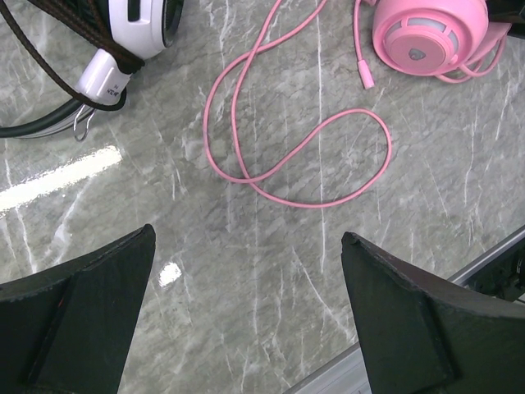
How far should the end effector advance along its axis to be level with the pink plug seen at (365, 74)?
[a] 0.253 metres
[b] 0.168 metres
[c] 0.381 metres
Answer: a
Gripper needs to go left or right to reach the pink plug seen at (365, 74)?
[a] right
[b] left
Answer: a
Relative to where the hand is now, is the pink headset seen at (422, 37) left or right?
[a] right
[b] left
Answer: a
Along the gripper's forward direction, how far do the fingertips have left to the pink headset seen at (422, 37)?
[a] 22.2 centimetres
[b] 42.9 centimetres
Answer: a
